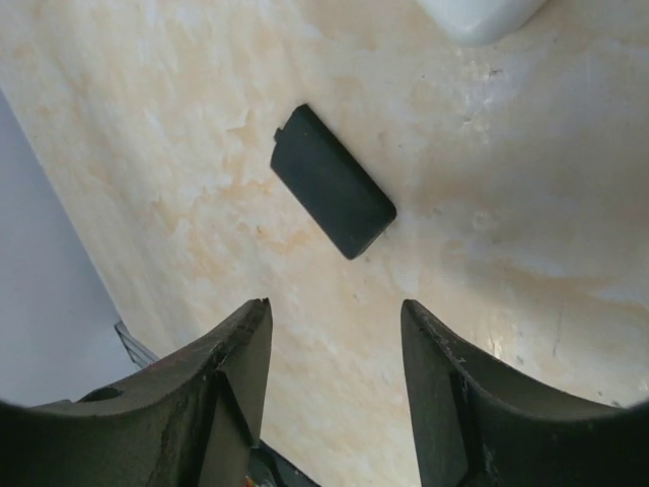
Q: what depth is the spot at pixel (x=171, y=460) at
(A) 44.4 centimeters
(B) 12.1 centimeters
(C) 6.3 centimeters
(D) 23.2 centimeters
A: (C)
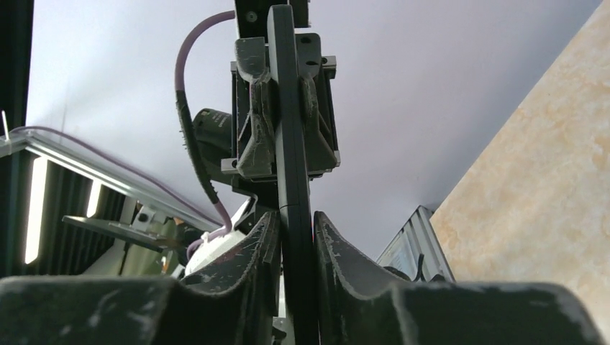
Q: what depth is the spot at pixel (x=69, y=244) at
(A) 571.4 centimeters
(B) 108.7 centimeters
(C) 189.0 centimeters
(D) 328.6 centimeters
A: (D)
